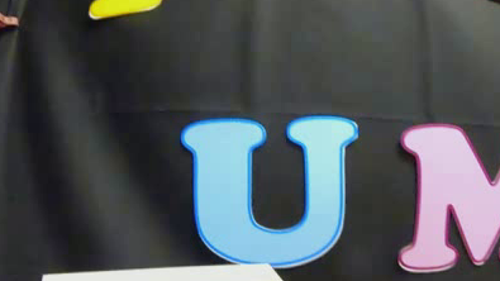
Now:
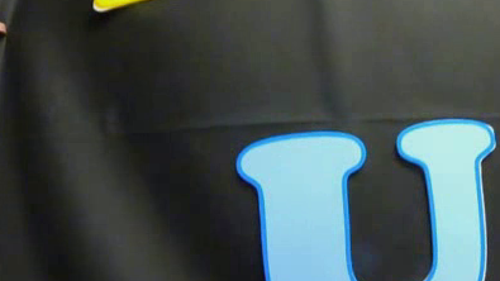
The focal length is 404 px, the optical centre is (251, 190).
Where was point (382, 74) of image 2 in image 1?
[285, 81]
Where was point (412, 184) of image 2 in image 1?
[295, 158]
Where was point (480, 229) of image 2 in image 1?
[341, 192]
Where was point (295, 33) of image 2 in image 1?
[229, 49]
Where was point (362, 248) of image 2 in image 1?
[259, 199]
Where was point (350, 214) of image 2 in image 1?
[252, 175]
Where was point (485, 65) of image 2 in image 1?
[363, 78]
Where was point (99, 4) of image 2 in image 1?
[93, 13]
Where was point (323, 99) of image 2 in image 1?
[242, 96]
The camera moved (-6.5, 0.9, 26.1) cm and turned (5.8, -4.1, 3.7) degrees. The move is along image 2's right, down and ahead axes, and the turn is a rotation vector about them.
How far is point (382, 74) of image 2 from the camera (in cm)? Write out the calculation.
Match in image 1: (285, 81)
Lens distortion: too large to triangulate
Depth ~ 48.4 cm
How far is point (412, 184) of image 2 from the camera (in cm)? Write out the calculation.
Match in image 1: (295, 158)
Lens distortion: too large to triangulate
Depth ~ 46.5 cm
